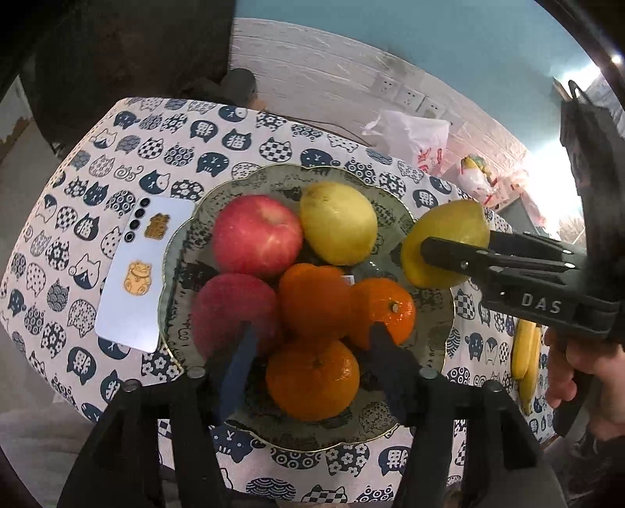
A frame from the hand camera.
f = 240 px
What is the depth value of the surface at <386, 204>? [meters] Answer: 0.238 meters
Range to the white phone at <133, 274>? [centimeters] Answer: 18.0 centimeters
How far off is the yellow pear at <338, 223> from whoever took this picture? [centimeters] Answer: 18.7 centimeters
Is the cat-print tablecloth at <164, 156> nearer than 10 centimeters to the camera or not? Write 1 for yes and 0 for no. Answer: 0
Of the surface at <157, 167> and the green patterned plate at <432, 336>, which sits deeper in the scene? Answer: the surface at <157, 167>
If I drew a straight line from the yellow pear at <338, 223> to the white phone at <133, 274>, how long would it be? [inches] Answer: 7.6 inches
